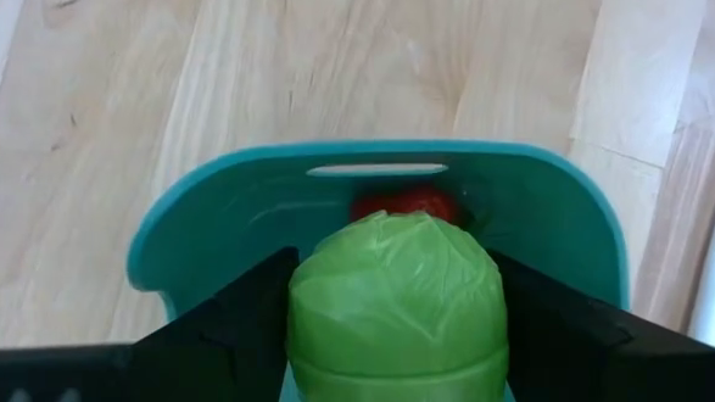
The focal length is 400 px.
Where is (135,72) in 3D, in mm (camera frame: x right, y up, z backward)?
(-69, 40, -122)

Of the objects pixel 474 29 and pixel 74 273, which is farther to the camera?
pixel 474 29

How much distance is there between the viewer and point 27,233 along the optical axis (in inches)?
4.62

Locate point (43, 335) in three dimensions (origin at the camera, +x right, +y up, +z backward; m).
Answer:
(-0.096, -0.041, -0.119)

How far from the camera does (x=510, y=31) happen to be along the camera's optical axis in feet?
0.473

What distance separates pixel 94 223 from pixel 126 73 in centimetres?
4.7

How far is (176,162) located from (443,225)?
0.089 metres

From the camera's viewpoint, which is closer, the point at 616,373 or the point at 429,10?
the point at 616,373

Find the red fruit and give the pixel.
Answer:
[406, 202]

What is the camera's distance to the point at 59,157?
0.118 m

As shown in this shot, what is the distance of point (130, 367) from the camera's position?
0.125 ft

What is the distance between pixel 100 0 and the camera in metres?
0.119

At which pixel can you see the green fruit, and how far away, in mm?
(396, 310), 69 mm

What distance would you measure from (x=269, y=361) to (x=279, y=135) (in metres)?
0.075

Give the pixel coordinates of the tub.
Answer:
[179,227]

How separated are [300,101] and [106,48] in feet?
0.199

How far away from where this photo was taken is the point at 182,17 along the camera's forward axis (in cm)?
12.4

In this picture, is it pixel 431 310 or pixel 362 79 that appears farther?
pixel 362 79

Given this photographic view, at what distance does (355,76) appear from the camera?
13.4 cm

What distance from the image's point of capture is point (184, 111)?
0.409ft
